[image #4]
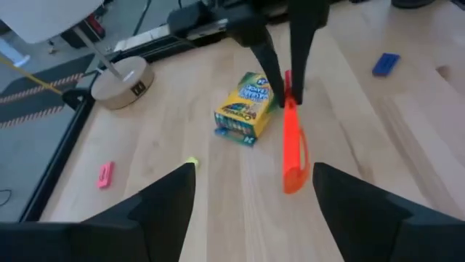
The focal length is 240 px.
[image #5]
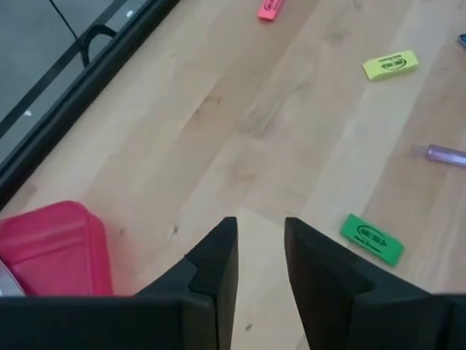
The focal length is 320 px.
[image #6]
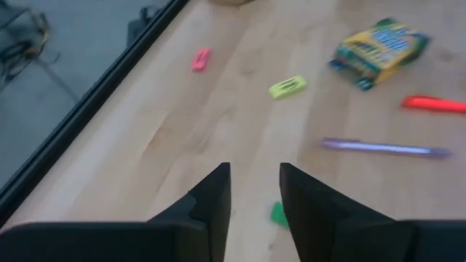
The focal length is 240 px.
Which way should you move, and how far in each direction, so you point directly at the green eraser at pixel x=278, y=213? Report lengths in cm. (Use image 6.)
right 3.4, down 10.3
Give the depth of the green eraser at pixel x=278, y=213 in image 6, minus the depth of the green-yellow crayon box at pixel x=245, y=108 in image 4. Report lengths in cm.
-10.8
